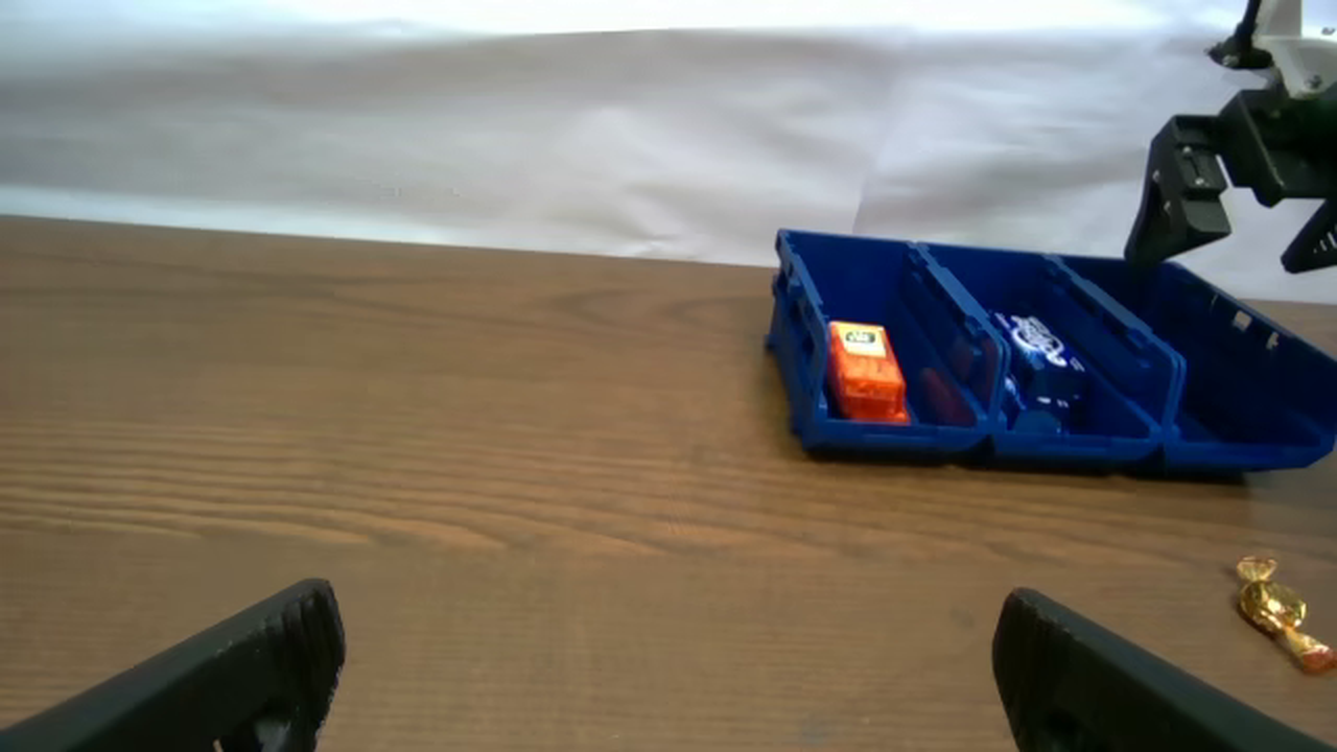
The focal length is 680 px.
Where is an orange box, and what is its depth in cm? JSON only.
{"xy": [865, 374], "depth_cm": 39.4}
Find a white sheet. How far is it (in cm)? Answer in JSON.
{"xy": [581, 126], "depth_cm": 56.2}
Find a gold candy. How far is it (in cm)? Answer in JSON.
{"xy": [1275, 608], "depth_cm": 31.2}
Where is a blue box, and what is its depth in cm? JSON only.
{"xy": [1208, 393], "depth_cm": 43.9}
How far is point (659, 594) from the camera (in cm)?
30.4
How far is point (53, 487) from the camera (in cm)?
32.6
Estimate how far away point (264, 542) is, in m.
0.31
